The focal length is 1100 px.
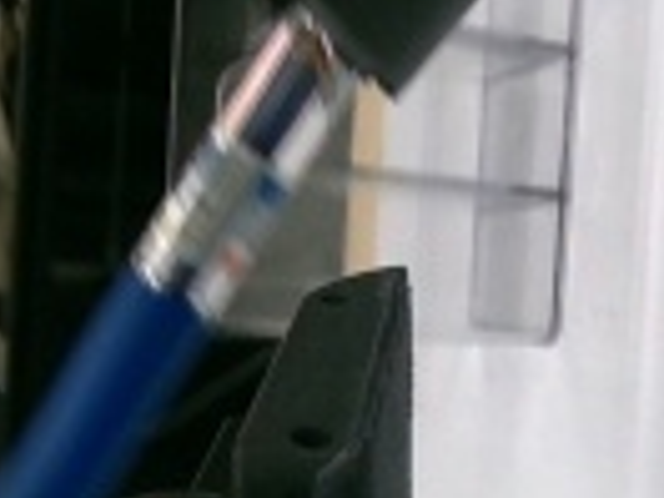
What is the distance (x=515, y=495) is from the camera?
1.077ft

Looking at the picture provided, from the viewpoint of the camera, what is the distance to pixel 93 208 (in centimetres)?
181.8

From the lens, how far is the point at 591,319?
0.297 meters

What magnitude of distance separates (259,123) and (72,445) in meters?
0.047

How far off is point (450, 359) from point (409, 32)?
256 millimetres

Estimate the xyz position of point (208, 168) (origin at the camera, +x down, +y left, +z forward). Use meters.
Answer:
(-0.010, 0.015, 0.147)

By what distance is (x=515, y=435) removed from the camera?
1.089 ft

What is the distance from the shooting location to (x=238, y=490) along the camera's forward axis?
79mm

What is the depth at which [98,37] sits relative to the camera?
1800 millimetres

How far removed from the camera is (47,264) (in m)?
1.249

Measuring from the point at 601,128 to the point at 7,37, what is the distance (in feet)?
3.455

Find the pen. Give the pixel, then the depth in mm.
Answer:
[133,364], 140 mm

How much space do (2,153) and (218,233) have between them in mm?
1161

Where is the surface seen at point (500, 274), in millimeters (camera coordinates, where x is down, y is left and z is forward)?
(8, -52, 329)

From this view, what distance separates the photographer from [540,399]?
31.8 cm
